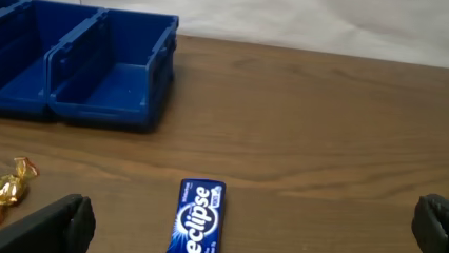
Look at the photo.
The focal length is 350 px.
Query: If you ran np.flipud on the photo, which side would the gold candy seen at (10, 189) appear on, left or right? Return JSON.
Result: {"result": "left"}
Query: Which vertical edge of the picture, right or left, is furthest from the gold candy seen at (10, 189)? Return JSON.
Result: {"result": "right"}
